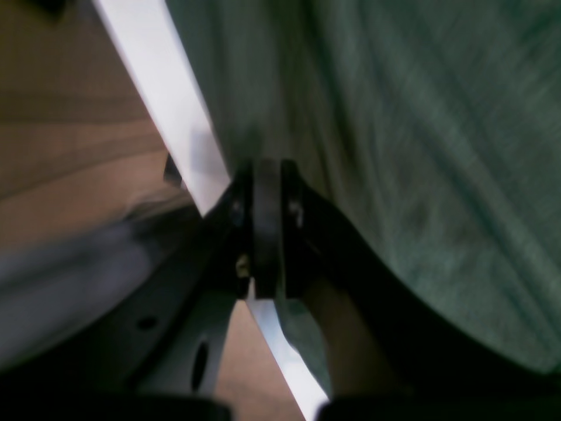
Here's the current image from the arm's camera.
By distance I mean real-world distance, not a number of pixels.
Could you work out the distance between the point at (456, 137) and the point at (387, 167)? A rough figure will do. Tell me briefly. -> 3cm or so.
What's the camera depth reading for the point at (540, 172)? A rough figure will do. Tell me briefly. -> Approximately 14cm.
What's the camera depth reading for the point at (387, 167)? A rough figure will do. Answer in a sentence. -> It's about 16cm away.
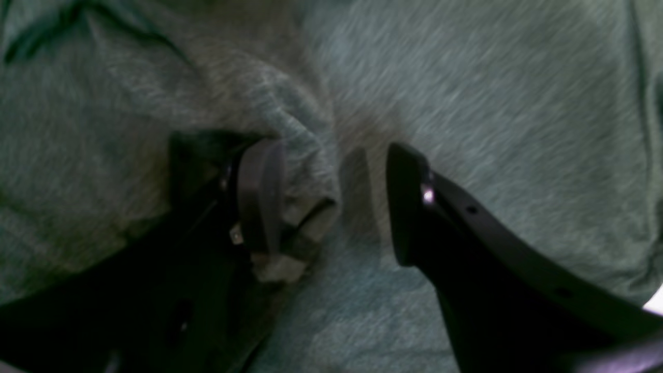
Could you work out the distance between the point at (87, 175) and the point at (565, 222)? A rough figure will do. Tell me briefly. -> 24cm or so.
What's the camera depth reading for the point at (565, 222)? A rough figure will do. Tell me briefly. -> Approximately 17cm.
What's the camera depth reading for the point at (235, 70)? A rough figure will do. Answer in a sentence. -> It's about 10cm away.
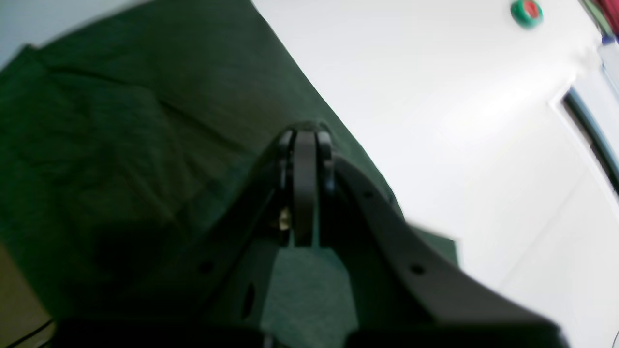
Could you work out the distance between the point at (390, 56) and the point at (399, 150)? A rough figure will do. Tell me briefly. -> 14cm or so.
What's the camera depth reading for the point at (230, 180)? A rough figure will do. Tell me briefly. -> Approximately 29cm.
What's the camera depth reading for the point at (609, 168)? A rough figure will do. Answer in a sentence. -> It's about 46cm away.
